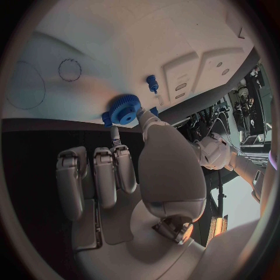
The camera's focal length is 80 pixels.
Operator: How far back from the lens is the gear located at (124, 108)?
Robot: ~13.1 cm
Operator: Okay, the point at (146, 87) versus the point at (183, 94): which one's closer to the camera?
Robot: the point at (146, 87)
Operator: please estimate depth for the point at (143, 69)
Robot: ~8.5 cm
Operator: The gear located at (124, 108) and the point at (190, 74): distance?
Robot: ~12.4 cm
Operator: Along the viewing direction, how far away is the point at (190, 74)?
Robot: ~9.7 cm
